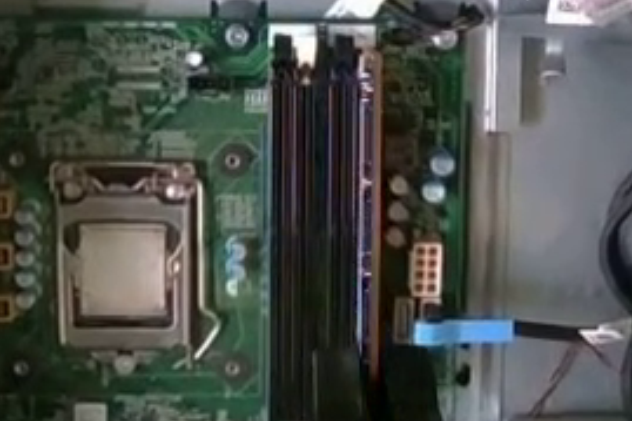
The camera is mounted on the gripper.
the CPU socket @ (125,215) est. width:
4.9 centimetres
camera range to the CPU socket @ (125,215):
32.2 centimetres
